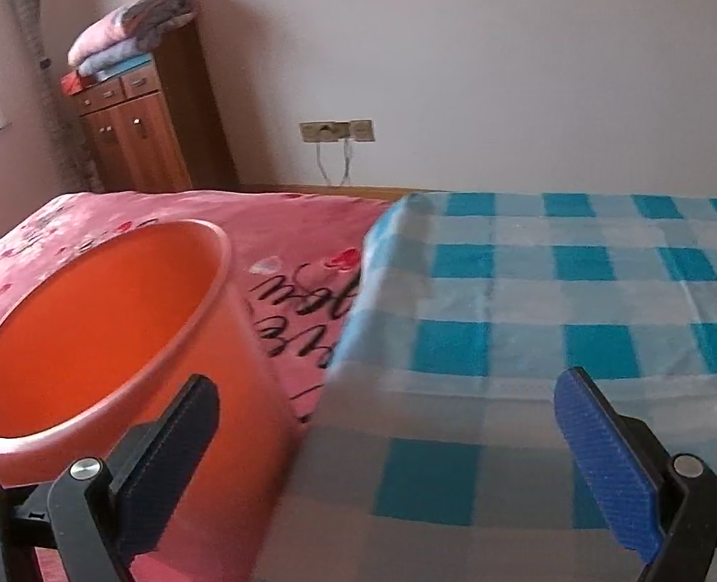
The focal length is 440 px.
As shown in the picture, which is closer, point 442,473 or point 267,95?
point 442,473

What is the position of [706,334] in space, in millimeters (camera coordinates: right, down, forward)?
(274, 42, 264)

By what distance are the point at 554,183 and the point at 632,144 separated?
334 millimetres

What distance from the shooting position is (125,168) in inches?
81.08

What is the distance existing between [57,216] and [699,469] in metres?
1.586

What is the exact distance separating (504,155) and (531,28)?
48.4cm

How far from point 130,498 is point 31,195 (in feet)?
9.206

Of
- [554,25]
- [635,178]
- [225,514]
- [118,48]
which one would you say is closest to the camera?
[225,514]

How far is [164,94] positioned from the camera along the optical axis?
163.2 cm

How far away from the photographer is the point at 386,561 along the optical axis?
0.664 ft

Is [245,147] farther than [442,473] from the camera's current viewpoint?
Yes

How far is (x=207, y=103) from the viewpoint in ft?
6.092

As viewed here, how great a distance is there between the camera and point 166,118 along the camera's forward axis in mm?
1701

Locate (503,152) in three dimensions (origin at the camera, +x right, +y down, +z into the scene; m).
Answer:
(0.524, -0.499, 1.465)

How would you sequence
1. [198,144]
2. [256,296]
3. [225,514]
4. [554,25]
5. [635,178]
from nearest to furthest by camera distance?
[225,514] < [256,296] < [554,25] < [635,178] < [198,144]

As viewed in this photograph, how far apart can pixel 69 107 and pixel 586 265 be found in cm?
280.3

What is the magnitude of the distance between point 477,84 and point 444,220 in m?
1.134

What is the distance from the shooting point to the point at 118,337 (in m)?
0.322

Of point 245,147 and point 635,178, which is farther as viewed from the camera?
point 245,147

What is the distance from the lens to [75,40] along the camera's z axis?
191.2cm

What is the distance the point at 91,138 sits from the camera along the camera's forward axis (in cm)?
207.0

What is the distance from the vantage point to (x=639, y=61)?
103.2cm

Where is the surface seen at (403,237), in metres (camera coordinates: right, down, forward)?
(0.045, -0.054, 0.437)
